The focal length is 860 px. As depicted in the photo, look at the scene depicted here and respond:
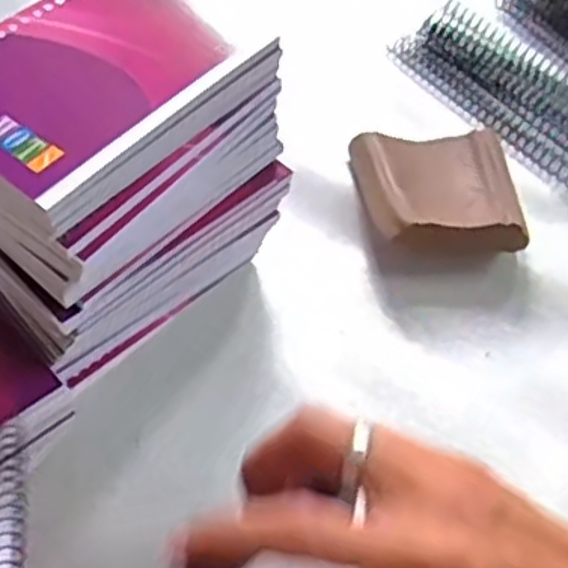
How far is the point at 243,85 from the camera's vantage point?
35.2cm

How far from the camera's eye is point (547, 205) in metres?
0.499

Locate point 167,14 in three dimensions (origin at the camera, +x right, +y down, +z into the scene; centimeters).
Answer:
(-4.8, -11.2, 35.1)

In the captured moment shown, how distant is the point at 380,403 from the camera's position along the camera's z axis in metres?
0.415

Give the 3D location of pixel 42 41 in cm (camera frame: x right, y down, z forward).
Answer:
(-9.7, -9.7, 33.6)

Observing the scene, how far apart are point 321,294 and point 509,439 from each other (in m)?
0.117

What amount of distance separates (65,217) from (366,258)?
0.679ft

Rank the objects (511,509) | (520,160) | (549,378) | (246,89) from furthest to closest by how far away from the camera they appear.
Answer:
(520,160) > (549,378) > (246,89) > (511,509)

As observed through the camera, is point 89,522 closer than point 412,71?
Yes

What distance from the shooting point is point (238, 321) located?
442mm

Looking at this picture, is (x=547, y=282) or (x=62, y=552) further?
(x=547, y=282)

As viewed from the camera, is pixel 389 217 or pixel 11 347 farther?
pixel 389 217

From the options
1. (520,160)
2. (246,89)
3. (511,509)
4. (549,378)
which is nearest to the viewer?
(511,509)

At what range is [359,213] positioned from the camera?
1.582ft

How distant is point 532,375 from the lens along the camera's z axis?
1.412ft

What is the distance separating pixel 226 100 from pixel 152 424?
0.156 meters

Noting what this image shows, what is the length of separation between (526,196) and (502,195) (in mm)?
29

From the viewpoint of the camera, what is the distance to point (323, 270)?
0.464 metres

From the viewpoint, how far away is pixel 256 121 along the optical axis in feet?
1.242

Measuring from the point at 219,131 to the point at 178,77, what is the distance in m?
0.035

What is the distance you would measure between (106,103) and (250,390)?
0.528 feet

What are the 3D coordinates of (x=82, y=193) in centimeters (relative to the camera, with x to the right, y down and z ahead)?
(-7.1, -3.2, 29.9)

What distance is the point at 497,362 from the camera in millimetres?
435
